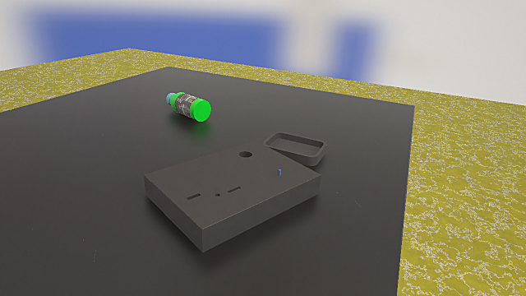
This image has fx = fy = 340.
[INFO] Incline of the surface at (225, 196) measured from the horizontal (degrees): 2
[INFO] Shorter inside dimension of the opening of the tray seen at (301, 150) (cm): 7.0
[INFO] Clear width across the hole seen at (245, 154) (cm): 2.2
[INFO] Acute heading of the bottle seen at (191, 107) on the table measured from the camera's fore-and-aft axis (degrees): 50
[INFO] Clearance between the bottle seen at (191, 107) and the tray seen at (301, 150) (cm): 17.8
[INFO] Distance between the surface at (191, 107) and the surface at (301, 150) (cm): 26.9
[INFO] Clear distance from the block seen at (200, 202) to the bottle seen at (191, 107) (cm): 20.2
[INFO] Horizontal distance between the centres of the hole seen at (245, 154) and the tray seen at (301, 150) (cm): 12.5
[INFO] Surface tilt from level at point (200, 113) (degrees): 90
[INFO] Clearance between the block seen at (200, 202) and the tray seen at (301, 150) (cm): 2.2
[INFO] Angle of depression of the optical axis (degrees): 25
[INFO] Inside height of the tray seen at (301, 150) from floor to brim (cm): 1.3
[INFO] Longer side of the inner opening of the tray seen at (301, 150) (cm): 9.8
